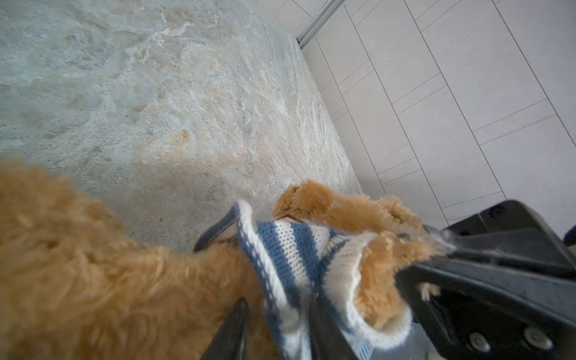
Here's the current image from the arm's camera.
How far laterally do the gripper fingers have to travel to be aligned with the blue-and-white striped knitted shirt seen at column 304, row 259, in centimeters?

1.3 cm to the right

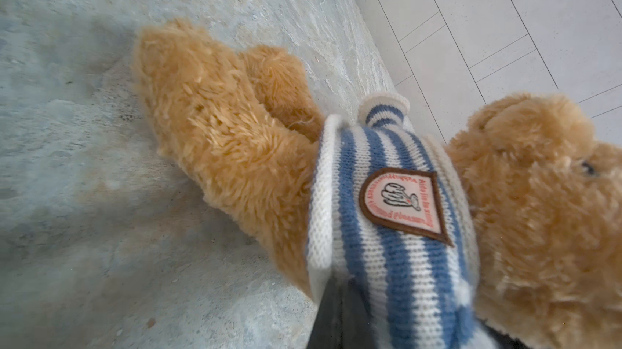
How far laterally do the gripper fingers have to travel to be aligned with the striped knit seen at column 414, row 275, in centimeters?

2.4 cm to the right

